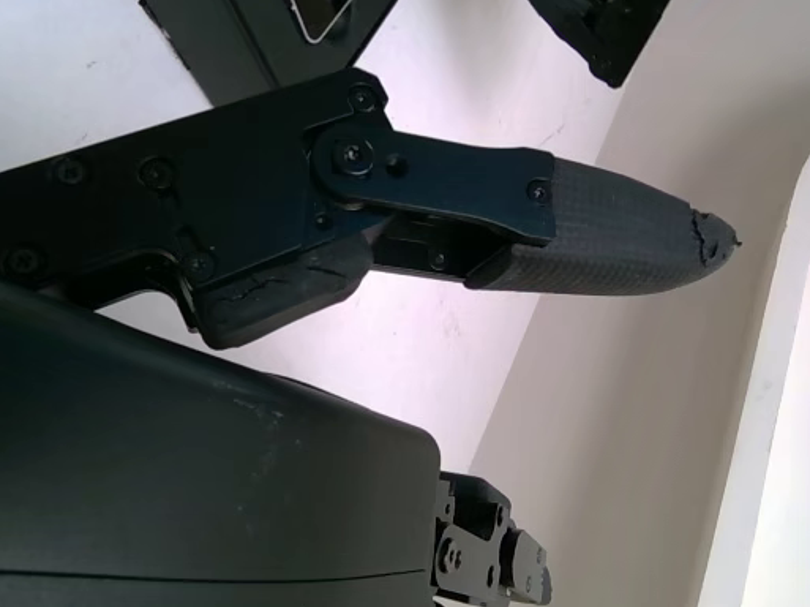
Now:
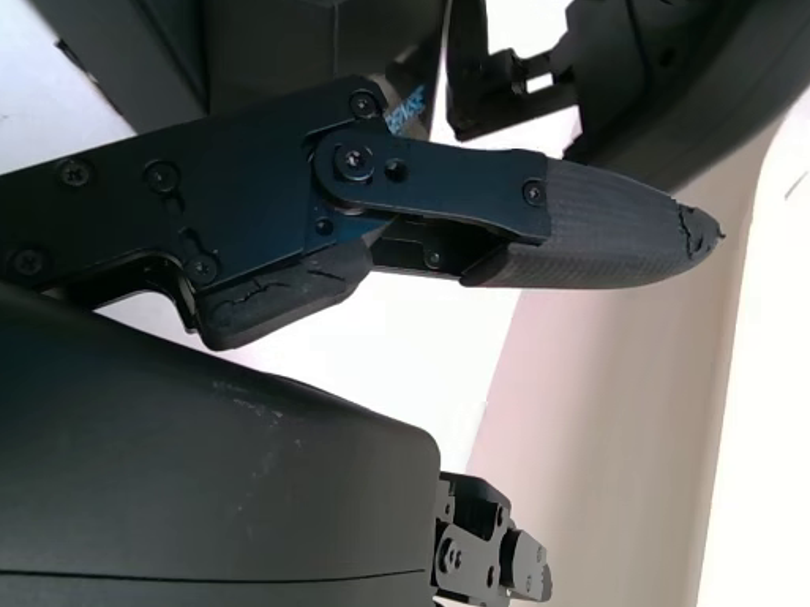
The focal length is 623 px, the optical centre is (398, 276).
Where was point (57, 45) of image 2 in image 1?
[139, 2]
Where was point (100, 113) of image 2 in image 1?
[171, 66]
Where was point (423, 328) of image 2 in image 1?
[455, 308]
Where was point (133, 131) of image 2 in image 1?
[197, 86]
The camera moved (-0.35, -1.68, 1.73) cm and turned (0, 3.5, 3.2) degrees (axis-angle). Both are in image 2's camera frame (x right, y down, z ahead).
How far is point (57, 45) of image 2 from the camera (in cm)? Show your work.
Same point in image 1: (139, 2)
Lens distortion: small
Without the rotation = (139, 2) rotated by (0, -3.5, -3.2) degrees = (78, 11)
Disparity in y = 11 - 45 = -34 px
Pixels from centre = 11 - 276 = -265 px
Depth = (focal length * move down - pixels from centre * move ahead) / disparity = (623 * (-1.68) - (-265) * 1.73) / (-34) = (-1046.64 - (-458.45)) / (-34) = -588.19 / (-34) = 17.3 cm
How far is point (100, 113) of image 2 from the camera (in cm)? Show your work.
Same point in image 1: (171, 66)
Lens distortion: small
Without the rotation = (171, 66) rotated by (0, -3.5, -3.2) degrees = (115, 75)
Disparity in y = 75 - 113 = -38 px
Pixels from centre = 75 - 276 = -201 px
Depth = (focal length * move down - pixels from centre * move ahead) / disparity = (623 * (-1.68) - (-201) * 1.73) / (-38) = (-1046.64 - (-347.73)) / (-38) = -698.91 / (-38) = 18.4 cm
